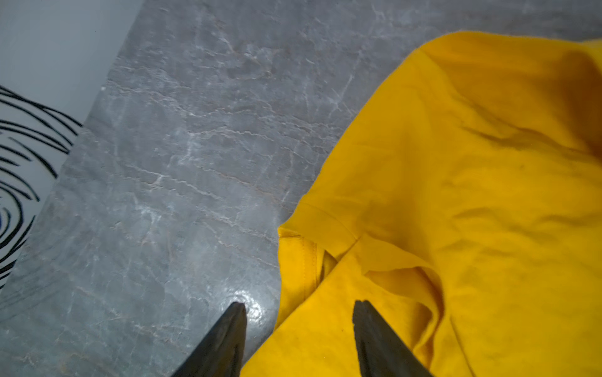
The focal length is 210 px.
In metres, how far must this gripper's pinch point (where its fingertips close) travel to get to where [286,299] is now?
0.066

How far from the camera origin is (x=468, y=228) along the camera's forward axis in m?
0.138

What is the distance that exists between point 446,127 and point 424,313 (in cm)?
11.6

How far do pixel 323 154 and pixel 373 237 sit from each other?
0.216ft

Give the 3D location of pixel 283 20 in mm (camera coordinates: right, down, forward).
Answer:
(-13, -127, 169)

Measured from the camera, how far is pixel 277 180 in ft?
0.540

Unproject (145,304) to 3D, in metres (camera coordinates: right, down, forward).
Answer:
(-0.134, 0.094, 0.182)

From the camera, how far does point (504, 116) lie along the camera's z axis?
0.135 meters

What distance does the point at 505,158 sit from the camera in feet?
0.440

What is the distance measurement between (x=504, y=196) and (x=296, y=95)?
15.5 centimetres

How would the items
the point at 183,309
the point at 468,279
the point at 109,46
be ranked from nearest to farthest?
the point at 468,279, the point at 183,309, the point at 109,46

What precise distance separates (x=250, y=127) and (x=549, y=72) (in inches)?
7.80

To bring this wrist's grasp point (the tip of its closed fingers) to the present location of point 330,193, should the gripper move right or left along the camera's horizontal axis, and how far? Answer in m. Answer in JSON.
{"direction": "right", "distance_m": 0.022}

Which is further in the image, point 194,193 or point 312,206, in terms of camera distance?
point 194,193

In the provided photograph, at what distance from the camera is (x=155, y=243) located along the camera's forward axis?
18.4cm

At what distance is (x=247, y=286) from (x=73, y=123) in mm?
255

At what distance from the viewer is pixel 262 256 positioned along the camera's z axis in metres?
0.165

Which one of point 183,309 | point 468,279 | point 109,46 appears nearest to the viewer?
point 468,279

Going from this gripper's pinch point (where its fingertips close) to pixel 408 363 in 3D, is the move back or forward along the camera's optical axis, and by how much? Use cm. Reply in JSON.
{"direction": "back", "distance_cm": 3.6}

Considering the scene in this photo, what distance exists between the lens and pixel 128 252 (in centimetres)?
18.8

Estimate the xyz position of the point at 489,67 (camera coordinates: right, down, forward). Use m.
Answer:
(0.123, -0.074, 0.136)

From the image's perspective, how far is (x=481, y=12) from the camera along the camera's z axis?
0.459 feet

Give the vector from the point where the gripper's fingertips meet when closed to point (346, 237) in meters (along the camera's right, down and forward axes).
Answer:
(0.032, -0.020, 0.050)

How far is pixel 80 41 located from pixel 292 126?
237 mm

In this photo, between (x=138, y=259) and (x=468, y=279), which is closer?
(x=468, y=279)

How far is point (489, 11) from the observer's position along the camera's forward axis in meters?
0.139
